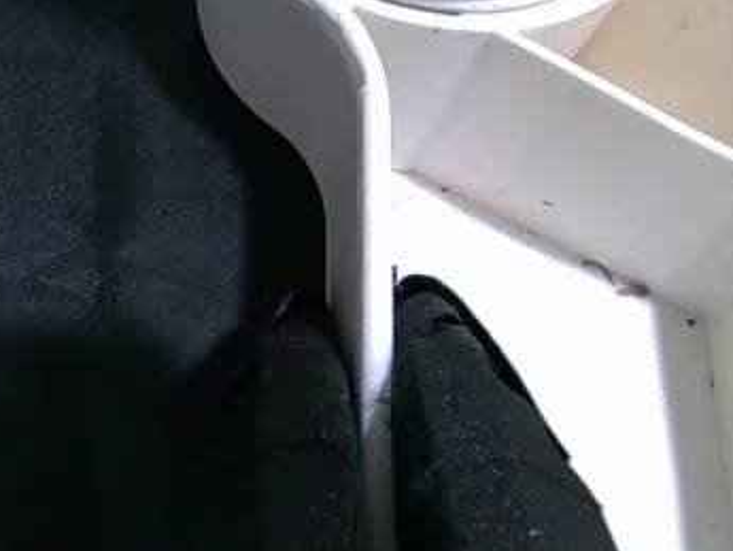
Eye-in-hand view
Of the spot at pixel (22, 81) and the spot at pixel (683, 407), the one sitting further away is the spot at pixel (683, 407).
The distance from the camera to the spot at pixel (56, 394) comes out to 11cm.
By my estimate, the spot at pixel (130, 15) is 13cm from the camera.
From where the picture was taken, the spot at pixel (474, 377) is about 8cm away.
